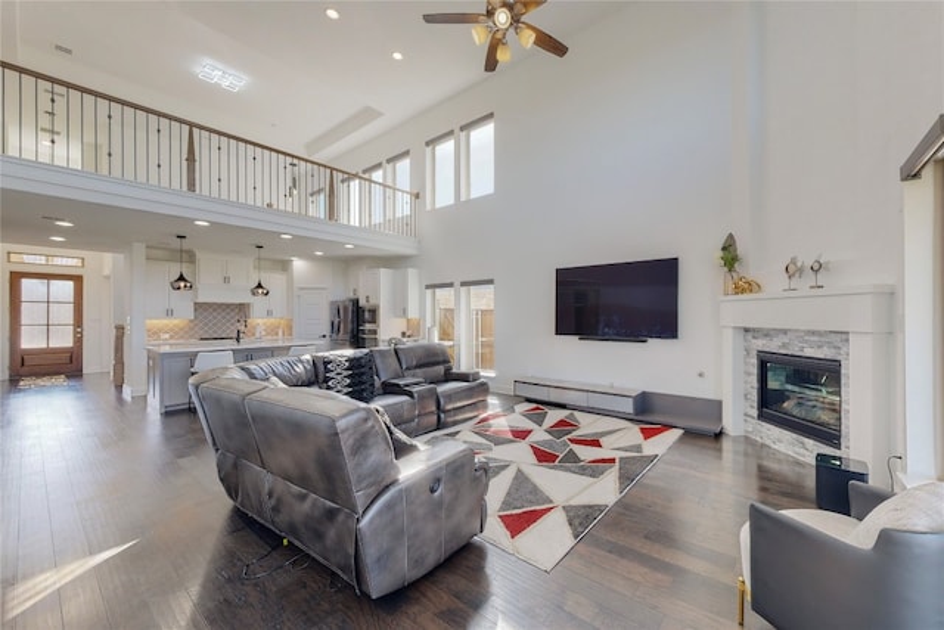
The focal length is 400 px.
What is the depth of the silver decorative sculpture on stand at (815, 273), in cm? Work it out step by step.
Endpoints: (816, 257), (816, 289)
True size ≈ 29.4 cm
Apparent size = 289 - 257 = 32 px
Distance = focal length * true size / apparent size = 400 * 29.4 / 32 = 367.5 cm
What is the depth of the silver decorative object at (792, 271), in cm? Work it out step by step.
Endpoints: (793, 256), (793, 290)
True size ≈ 32.9 cm
Apparent size = 290 - 256 = 34 px
Distance = focal length * true size / apparent size = 400 * 32.9 / 34 = 387.1 cm
